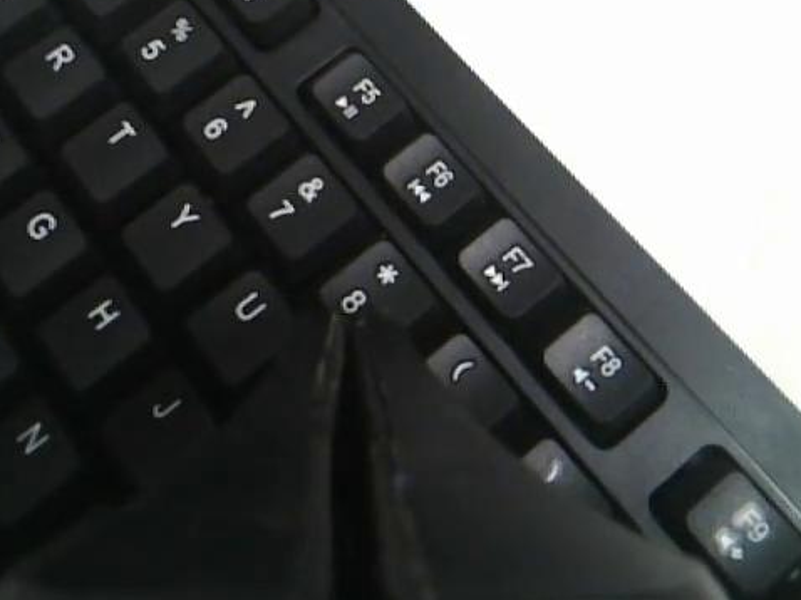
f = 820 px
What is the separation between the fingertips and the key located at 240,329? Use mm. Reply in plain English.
The key located at 240,329 lies roughly 21 mm from the fingertips.
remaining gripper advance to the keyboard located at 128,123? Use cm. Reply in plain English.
In the gripper's forward direction, the gap from the tips to the keyboard located at 128,123 measures 3.5 cm.
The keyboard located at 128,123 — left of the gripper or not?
Yes.
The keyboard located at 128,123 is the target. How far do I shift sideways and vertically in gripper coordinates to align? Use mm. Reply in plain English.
The sideways and vertical offset from the gripper's axis to the keyboard located at 128,123 is 36 mm to the left and 34 mm up.
